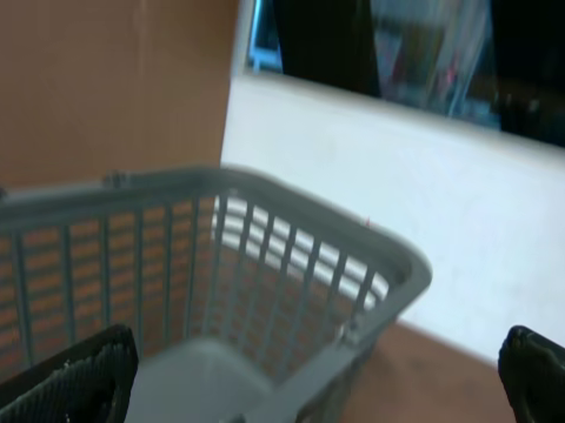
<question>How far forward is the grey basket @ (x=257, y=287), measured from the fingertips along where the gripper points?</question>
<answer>31.4 centimetres or so.</answer>
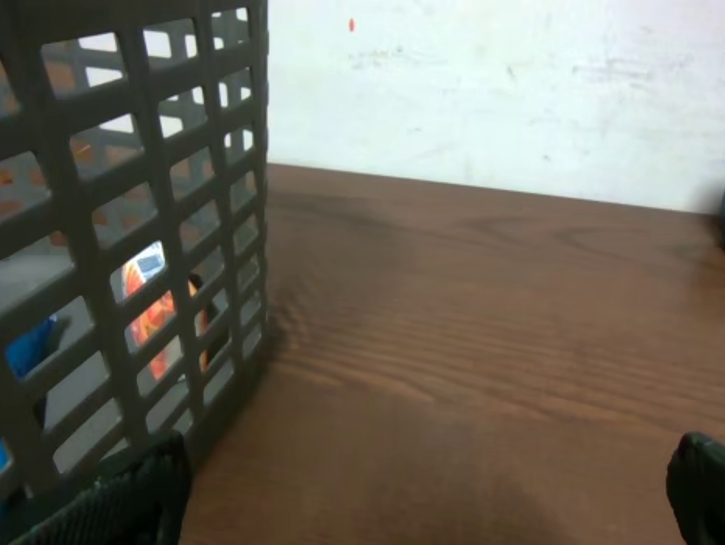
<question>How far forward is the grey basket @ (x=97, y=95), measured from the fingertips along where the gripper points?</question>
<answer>7.9 centimetres or so.</answer>
